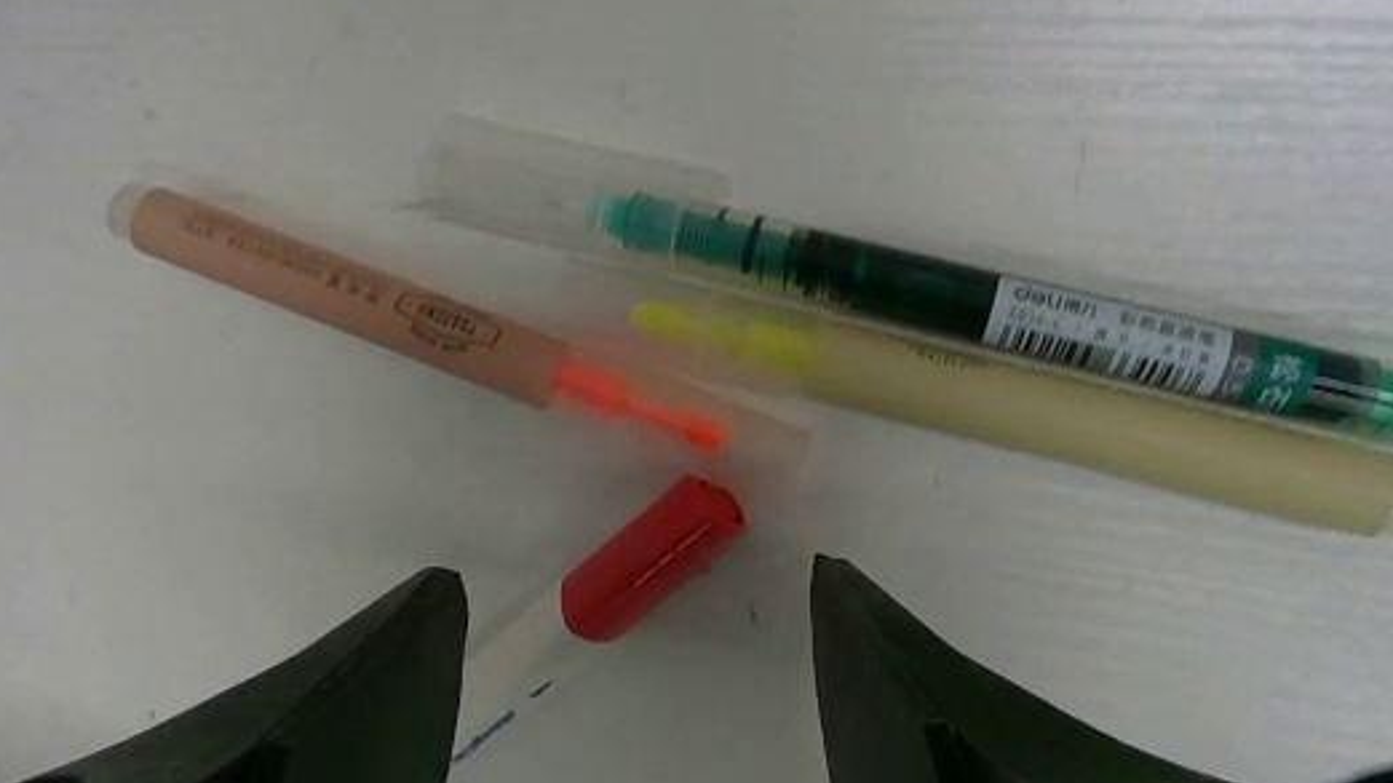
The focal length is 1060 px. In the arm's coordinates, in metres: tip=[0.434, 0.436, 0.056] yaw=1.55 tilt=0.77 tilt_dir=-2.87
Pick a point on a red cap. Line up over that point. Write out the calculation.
Red cap: at (688, 527)
Spot straight below the gripper: (660, 564)
Gap right in the image ≈ 0.004 m
Gap up in the image ≈ 0.006 m
Image right, in the arm's axes = (cos(yaw), sin(yaw)) = (cos(1.55), sin(1.55)) = (0.021, 1.000)
Image up, in the arm's axes = (-sin(yaw), cos(yaw)) = (-1.000, 0.021)
Move = gap right · image right + gap up · image up = 0.004 · (0.021, 1.000) + 0.006 · (-1.000, 0.021) = (-0.006, 0.004) m
Goal = tip + move = (0.434, 0.436) + (-0.006, 0.004) = (0.428, 0.440) m
Distance to move = √((-0.006)² + 0.004²) = 0.007 m
Lined up before moving (within 0.02 m)? 0.007 < 0.02, so yes
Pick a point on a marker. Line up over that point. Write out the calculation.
Marker: at (557, 193)
Spot straight below the gripper: (660, 564)
Gap right in the image ≈ -0.014 m
Gap up in the image ≈ 0.056 m
Image right, in the arm's axes = (cos(yaw), sin(yaw)) = (cos(1.55), sin(1.55)) = (0.021, 1.000)
Image up, in the arm's axes = (-sin(yaw), cos(yaw)) = (-1.000, 0.021)
Move = gap right · image right + gap up · image up = -0.014 · (0.021, 1.000) + 0.056 · (-1.000, 0.021) = (-0.056, -0.013) m
Goal = tip + move = (0.434, 0.436) + (-0.056, -0.013) = (0.378, 0.423) m
Distance to move = √((-0.056)² + (-0.013)²) = 0.057 m
Lined up before moving (within 0.02 m)? 0.057 ≥ 0.02, so no
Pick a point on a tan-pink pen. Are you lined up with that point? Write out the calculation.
Tan-pink pen: at (512, 359)
Spot straight below the gripper: (660, 564)
Gap right in the image ≈ -0.022 m
Gap up in the image ≈ 0.032 m
Image right, in the arm's axes = (cos(yaw), sin(yaw)) = (cos(1.55), sin(1.55)) = (0.021, 1.000)
Image up, in the arm's axes = (-sin(yaw), cos(yaw)) = (-1.000, 0.021)
Move = gap right · image right + gap up · image up = -0.022 · (0.021, 1.000) + 0.032 · (-1.000, 0.021) = (-0.032, -0.021) m
Goal = tip + move = (0.434, 0.436) + (-0.032, -0.021) = (0.402, 0.415) m
Distance to move = √((-0.032)² + (-0.021)²) = 0.038 m
Lined up (within 0.02 m)? 0.038 ≥ 0.02, so no
